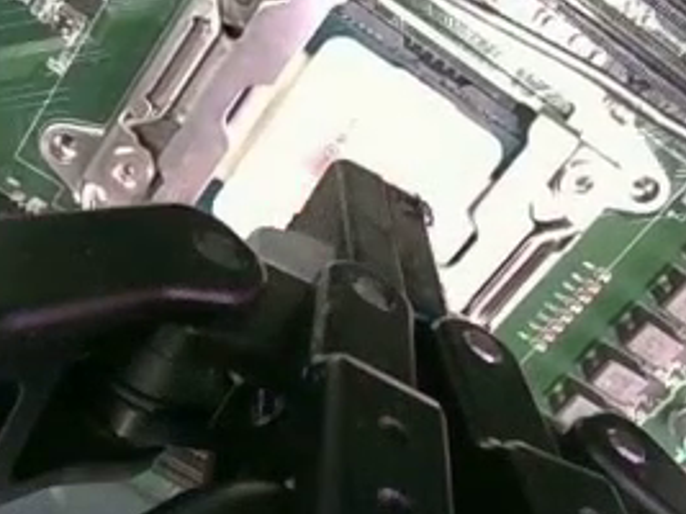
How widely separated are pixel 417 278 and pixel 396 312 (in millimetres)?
16

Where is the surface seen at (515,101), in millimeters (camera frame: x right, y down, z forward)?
(31, -28, 185)

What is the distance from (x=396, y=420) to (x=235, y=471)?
23 millimetres

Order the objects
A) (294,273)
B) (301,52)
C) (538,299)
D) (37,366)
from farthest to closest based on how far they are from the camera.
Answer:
(538,299) → (301,52) → (294,273) → (37,366)

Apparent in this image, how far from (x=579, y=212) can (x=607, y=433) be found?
3.13 inches

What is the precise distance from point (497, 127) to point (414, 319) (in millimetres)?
67

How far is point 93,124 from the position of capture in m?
0.191

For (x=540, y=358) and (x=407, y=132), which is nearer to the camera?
(x=407, y=132)

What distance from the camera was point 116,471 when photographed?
108 millimetres

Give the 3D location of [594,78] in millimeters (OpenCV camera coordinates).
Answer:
(45, -32, 186)

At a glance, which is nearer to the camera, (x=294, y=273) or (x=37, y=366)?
(x=37, y=366)

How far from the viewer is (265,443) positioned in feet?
0.339

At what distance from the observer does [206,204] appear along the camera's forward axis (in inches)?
7.49

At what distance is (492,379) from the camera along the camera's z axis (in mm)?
121

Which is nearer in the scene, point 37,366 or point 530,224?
point 37,366

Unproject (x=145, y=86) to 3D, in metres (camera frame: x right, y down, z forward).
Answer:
(-0.036, -0.031, 0.183)

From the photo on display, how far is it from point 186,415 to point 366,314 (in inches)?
0.92

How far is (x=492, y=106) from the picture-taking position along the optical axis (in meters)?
0.184

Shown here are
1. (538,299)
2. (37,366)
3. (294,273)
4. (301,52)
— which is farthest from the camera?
(538,299)

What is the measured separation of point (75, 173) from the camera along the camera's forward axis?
0.194 metres

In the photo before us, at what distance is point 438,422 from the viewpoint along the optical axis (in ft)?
0.321

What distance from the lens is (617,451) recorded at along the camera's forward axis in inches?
4.66

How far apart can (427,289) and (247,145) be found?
6.2 cm
